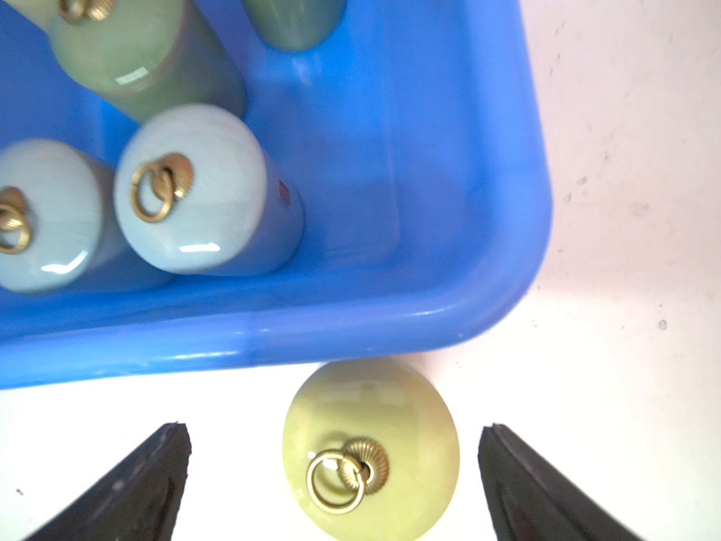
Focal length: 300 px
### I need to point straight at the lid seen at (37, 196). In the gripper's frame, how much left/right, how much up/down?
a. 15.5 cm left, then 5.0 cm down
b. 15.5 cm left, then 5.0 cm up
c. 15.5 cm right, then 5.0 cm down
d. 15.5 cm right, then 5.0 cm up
b. 15.5 cm left, then 5.0 cm up

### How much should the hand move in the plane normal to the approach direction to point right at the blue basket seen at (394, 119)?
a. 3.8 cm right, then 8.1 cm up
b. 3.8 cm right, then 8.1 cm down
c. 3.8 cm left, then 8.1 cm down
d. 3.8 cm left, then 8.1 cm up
a. 3.8 cm right, then 8.1 cm up

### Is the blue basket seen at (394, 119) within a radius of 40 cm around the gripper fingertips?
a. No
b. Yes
b. Yes

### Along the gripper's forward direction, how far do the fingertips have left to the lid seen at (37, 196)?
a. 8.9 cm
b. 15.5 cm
a. 8.9 cm

